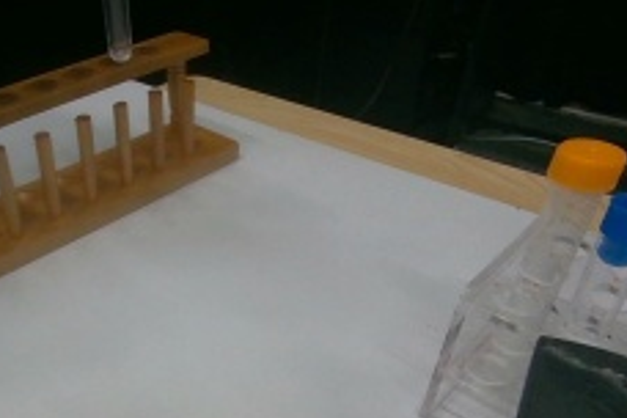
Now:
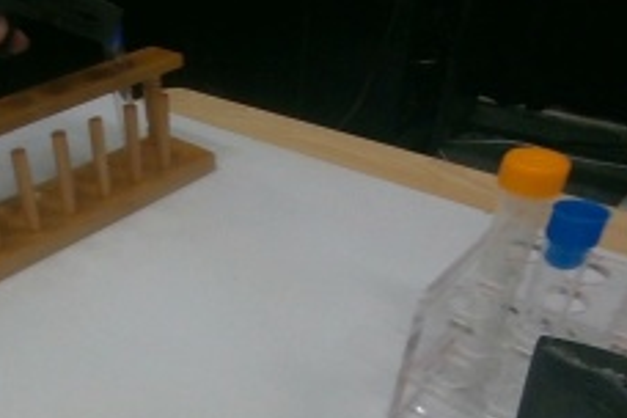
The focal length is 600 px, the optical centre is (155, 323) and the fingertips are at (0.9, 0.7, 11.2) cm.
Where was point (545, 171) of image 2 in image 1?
[601, 164]
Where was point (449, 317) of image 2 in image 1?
[491, 313]
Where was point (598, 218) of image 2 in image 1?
out of view
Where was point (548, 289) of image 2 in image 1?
[597, 286]
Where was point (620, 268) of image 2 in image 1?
out of view
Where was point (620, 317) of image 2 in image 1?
out of view
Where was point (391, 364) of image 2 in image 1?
[425, 361]
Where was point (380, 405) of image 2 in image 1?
[412, 403]
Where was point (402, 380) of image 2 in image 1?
[437, 378]
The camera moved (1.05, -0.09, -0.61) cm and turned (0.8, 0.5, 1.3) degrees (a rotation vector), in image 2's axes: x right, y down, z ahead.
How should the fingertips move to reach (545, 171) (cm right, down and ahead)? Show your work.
Match in image 1: (601, 164)
Lens distortion: small
Without the rotation = (601, 164) rotated by (-0.8, -0.5, -1.3) degrees = (588, 164)
Shift in x = 588 - 545 = 43 px
Pixels from centre = 588 - 155 = 433 px
Depth = (focal length * move right - pixels from centre * move ahead) / shift = (600 * 1.05 - 433 * (-0.61)) / 43 = (630 - (-264.13)) / 43 = 894.13 / 43 = 20.8 cm
Right of the camera ≈ 13.7 cm
Down from the camera ≈ -5.3 cm
Offset = (right, down, depth) - fingertips = (13.7, -5.3, 20.8) - (0.9, 0.7, 11.2) = (12.8, -6.0, 9.6) cm
Would the fingertips close on that exact spot? no
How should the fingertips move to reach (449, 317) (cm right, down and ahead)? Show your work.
Match in image 1: (491, 313)
Lens distortion: small
Without the rotation = (491, 313) rotated by (-0.8, -0.5, -1.3) degrees = (484, 314)
Shift in x = 484 - 449 = 35 px
Pixels from centre = 484 - 155 = 329 px
Depth = (focal length * move right - pixels from centre * move ahead) / shift = (600 * 1.05 - 329 * (-0.61)) / 35 = (630 - (-200.69)) / 35 = 830.69 / 35 = 23.7 cm
Right of the camera = (x - centre x) * depth / focal length = (449 - 155) * 23.7 / 600 = 11.6 cm
Down from the camera = (y - centre y) * depth / focal length = (317 - 323) * 23.7 / 600 = -0.2 cm
Offset = (right, down, depth) - fingertips = (11.6, -0.2, 23.7) - (0.9, 0.7, 11.2) = (10.7, -0.9, 12.5) cm
Would the fingertips close on that exact spot? no
